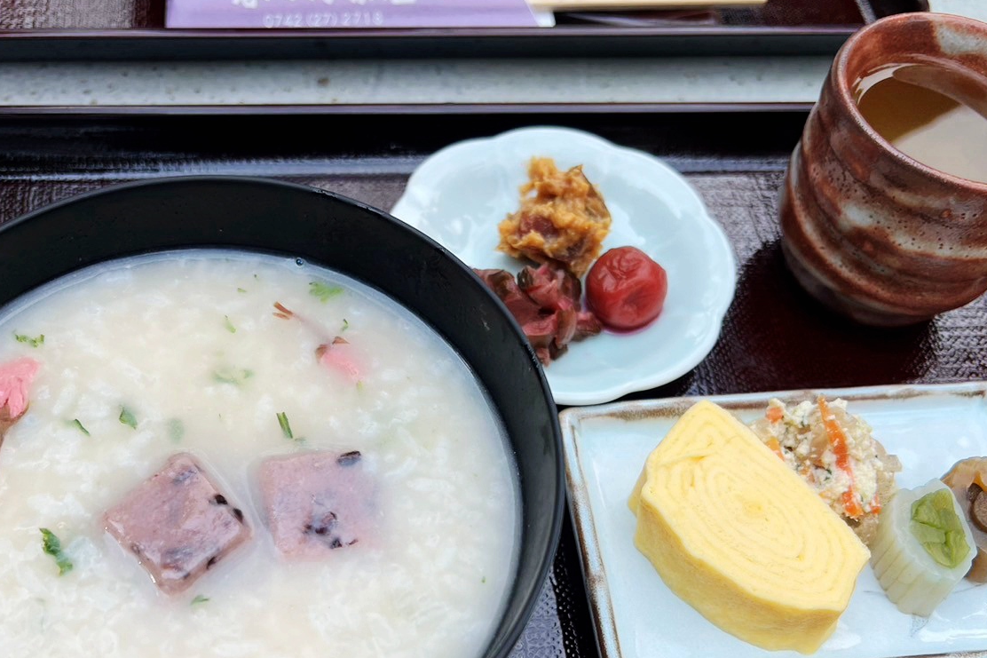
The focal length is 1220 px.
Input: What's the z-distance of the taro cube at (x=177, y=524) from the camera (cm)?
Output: 25.7 cm
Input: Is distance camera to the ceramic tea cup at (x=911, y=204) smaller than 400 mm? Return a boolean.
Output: true
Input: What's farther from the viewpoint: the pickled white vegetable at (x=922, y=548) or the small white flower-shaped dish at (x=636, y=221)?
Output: the small white flower-shaped dish
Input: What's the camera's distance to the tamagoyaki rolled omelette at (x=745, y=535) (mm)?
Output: 295 mm
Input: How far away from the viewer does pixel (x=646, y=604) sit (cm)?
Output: 30.2 cm
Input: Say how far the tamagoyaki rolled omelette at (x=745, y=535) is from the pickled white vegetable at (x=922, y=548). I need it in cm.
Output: 4.4 cm
